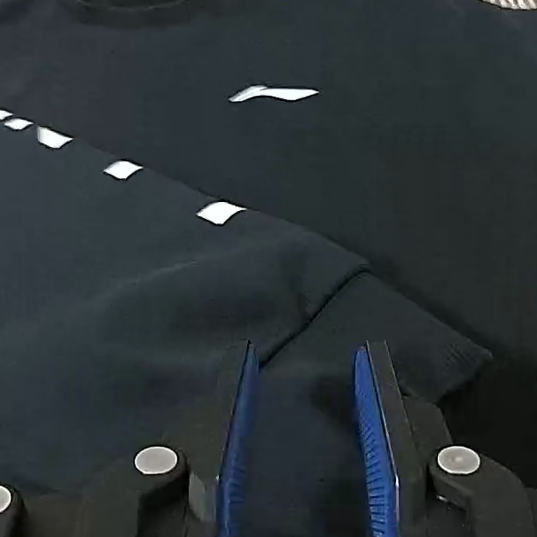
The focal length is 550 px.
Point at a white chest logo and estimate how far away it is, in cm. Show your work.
Position in the image: (252, 91)
Opposite edges: (235, 94), (317, 92)
Apparent size = sqrt((317 - 235)^2 + (94 - 92)^2) = 82 px
True size ≈ 4.6 cm
Depth = focal length * true size / apparent size = 550 * 4.6 / 82 = 30.9 cm
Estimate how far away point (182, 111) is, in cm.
29.8
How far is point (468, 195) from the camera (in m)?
0.22
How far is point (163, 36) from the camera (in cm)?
35.6
